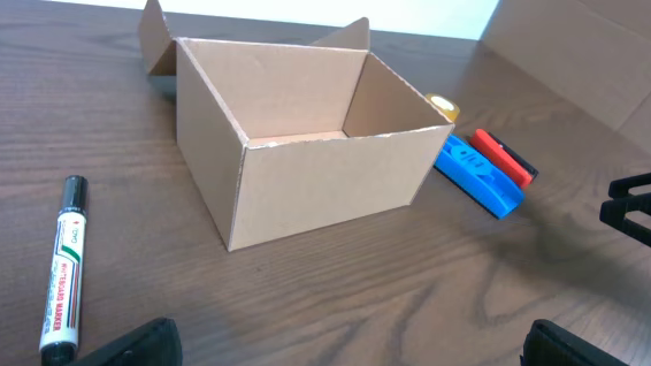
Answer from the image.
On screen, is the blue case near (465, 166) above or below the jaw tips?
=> Above.
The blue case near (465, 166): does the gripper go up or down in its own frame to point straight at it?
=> Down.
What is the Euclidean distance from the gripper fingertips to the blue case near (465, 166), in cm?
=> Approx. 37.0 centimetres.
